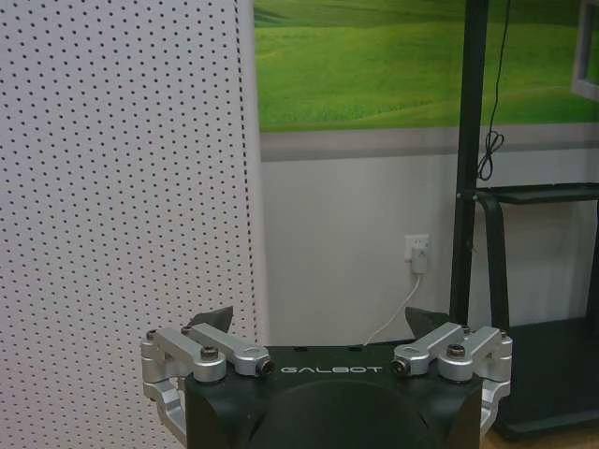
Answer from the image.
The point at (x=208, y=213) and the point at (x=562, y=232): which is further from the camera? The point at (x=562, y=232) is further.
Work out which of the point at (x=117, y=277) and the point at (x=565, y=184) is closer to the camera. The point at (x=117, y=277) is nearer the lens.
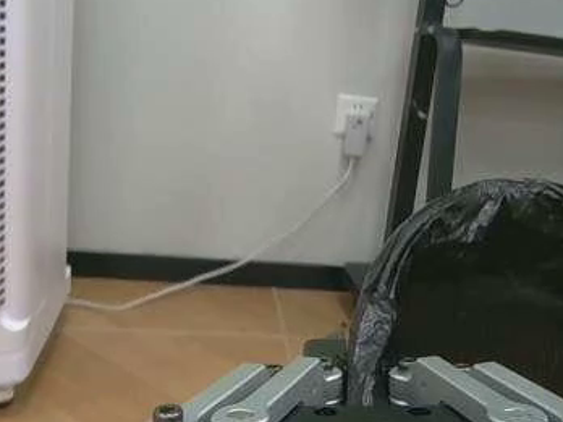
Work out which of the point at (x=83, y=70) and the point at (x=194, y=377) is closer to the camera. The point at (x=194, y=377) is nearer the lens.
